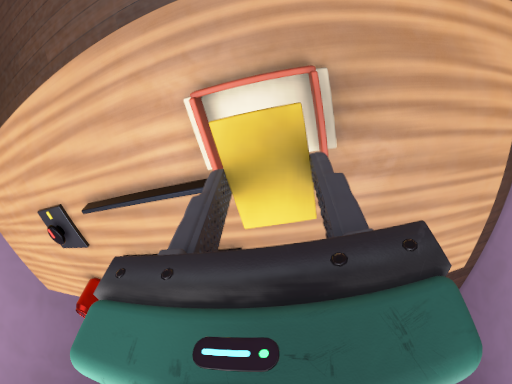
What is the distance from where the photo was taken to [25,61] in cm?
81.2

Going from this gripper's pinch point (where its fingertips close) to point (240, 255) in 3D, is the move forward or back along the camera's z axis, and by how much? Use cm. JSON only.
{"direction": "back", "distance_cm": 8.5}

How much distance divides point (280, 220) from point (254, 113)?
80 millimetres

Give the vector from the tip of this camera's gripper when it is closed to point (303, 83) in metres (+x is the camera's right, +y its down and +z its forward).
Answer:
(0.044, -0.108, 0.084)

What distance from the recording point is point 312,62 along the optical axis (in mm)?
227

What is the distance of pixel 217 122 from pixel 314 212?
9.1 centimetres

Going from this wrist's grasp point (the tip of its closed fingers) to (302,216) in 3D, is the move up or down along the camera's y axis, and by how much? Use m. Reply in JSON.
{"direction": "down", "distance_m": 0.030}

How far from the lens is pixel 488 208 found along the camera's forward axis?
0.314 meters

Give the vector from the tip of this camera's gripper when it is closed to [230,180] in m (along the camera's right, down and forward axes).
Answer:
(-0.025, 0.004, 0.001)

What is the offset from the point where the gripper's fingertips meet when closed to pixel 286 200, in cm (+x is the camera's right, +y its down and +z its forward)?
(1.2, 1.8, 0.8)

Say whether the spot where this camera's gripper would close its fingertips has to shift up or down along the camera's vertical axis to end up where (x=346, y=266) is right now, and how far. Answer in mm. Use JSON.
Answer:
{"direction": "down", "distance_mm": 31}

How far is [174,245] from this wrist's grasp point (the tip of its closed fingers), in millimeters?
79

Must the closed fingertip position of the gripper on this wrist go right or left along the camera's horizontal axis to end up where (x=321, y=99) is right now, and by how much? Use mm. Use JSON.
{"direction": "right", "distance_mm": 59}

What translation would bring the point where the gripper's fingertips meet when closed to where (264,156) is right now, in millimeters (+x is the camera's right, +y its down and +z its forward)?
(-3, -10, -10)

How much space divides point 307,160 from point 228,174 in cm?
5.1

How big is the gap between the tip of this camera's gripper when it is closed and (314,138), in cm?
14.5

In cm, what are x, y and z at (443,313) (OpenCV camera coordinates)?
(4.0, 2.6, 3.4)

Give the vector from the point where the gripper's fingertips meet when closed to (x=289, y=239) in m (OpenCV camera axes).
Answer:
(0.046, 0.089, 0.223)

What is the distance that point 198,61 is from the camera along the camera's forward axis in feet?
0.765

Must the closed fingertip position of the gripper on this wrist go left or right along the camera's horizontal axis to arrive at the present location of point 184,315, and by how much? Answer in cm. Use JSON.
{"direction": "left", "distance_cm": 2.7}
